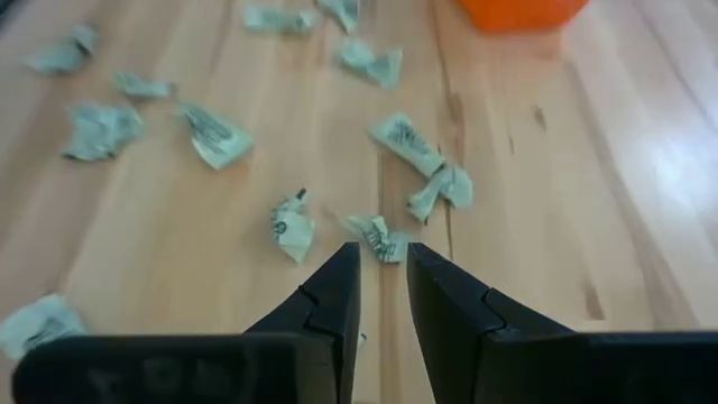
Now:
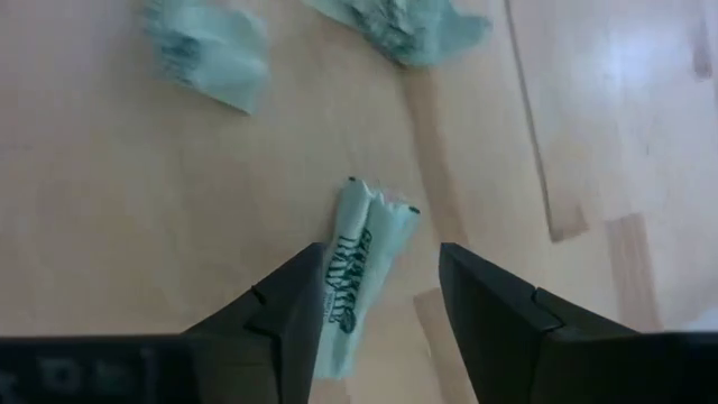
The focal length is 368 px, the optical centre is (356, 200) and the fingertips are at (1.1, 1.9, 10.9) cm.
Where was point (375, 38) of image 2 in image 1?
[370, 245]
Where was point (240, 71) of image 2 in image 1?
[299, 240]
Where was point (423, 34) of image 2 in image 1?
[394, 247]
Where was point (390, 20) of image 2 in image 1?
[379, 238]
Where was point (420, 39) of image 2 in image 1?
[392, 249]
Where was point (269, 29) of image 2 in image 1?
[321, 229]
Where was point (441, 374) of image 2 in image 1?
out of view
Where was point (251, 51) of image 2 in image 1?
[307, 234]
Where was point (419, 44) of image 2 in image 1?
[391, 251]
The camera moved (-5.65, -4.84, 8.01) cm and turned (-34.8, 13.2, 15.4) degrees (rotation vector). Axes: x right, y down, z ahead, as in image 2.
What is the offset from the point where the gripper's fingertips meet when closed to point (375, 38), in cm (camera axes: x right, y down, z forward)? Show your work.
In image 1: (370, 245)
Lens distortion: small
Corrected for the turn = (370, 245) rotated by (34.8, -13.2, -15.4) degrees = (258, 13)
Parallax in x = 258 - 375 = -117 px
Pixels from centre = 258 - 356 = -98 px
Depth = (focal length * move right - pixels from centre * move ahead) / parallax = (368 * (-5.65) - (-98) * 8.01) / (-117) = (-2079.2 - (-784.98)) / (-117) = -1294.22 / (-117) = 11.1 cm
Right of the camera = (x - centre x) * depth / focal length = (375 - 356) * 11.1 / 368 = 0.6 cm
Down from the camera = (y - centre y) * depth / focal length = (38 - 200) * 11.1 / 368 = -4.9 cm
From the fingertips = (right, down, depth) - fingertips = (0.6, -4.9, 11.1) - (1.1, 1.9, 10.9) = (-0.5, -6.8, 0.2) cm
Is that point where the fingertips would close? no
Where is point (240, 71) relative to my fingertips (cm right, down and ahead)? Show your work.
In image 1: (299, 240)
Lens distortion: small
Corrected for the turn = (299, 240) rotated by (34.8, -13.2, -15.4) degrees = (174, 27)
Parallax in x = 174 - 240 = -66 px
Pixels from centre = 174 - 356 = -182 px
Depth = (focal length * move right - pixels from centre * move ahead) / parallax = (368 * (-5.65) - (-182) * 8.01) / (-66) = (-2079.2 - (-1457.82)) / (-66) = -621.38 / (-66) = 9.4 cm
Right of the camera = (x - centre x) * depth / focal length = (240 - 356) * 9.4 / 368 = -3.0 cm
Down from the camera = (y - centre y) * depth / focal length = (71 - 200) * 9.4 / 368 = -3.3 cm
From the fingertips = (right, down, depth) - fingertips = (-3.0, -3.3, 9.4) - (1.1, 1.9, 10.9) = (-4.1, -5.2, -1.5) cm
Is that point where the fingertips would close? no
